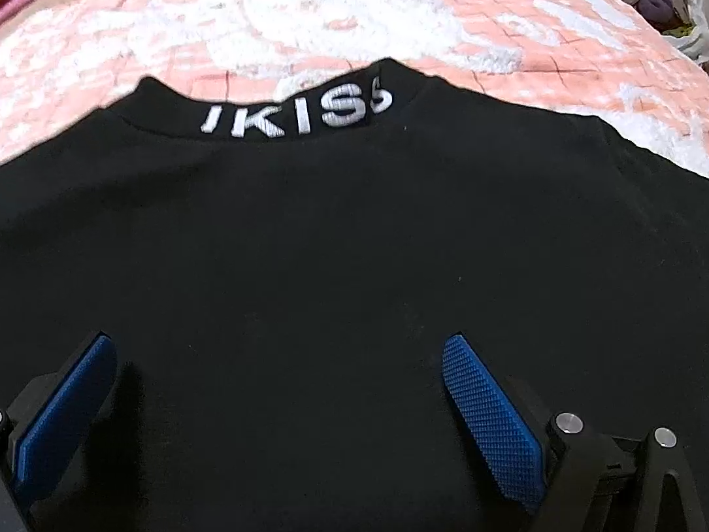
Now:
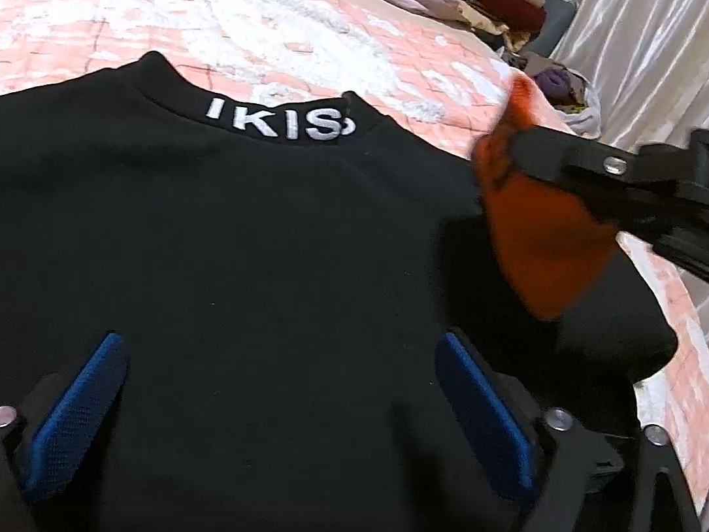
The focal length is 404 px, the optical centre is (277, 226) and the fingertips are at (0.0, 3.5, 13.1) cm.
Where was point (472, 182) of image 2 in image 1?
[556, 132]
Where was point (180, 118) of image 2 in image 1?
[170, 139]
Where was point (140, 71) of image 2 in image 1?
[132, 101]
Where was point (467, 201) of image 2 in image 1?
[547, 163]
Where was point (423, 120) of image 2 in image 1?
[496, 72]
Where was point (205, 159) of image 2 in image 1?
[193, 177]
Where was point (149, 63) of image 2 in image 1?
[143, 90]
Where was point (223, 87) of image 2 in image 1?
[240, 91]
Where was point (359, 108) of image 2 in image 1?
[397, 76]
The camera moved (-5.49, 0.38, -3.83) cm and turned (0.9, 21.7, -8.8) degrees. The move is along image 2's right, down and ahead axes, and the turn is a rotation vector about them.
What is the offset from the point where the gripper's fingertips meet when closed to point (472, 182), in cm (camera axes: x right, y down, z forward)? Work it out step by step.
Match in image 1: (556, 132)
Lens distortion: too large to triangulate
Estimated depth ~ 24.4 cm
Right of the camera ~ 12.9 cm
Down from the camera ~ -3.0 cm
Offset = (right, down, depth) - fingertips = (12.9, -3.0, 24.4) - (0.0, 3.5, 13.1) = (12.9, -6.5, 11.3) cm
Would closing now pinch that exact spot? no
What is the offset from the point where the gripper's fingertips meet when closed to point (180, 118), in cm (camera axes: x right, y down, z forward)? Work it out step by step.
Match in image 1: (170, 139)
Lens distortion: small
Without the rotation = (170, 139) rotated by (-0.9, -21.7, 8.8) degrees = (-2, 98)
Disparity in x = -2 - 180 = -182 px
Pixels from centre = -2 - 277 = -279 px
Depth = (focal length * move right - pixels from centre * move ahead) / disparity = (404 * (-5.49) - (-279) * (-3.83)) / (-182) = (-2217.96 - 1068.57) / (-182) = -3286.53 / (-182) = 18.1 cm
Right of the camera ~ -4.6 cm
Down from the camera ~ -5.1 cm
Offset = (right, down, depth) - fingertips = (-4.6, -5.1, 18.1) - (0.0, 3.5, 13.1) = (-4.6, -8.6, 5.0) cm
Would closing now pinch that exact spot? no
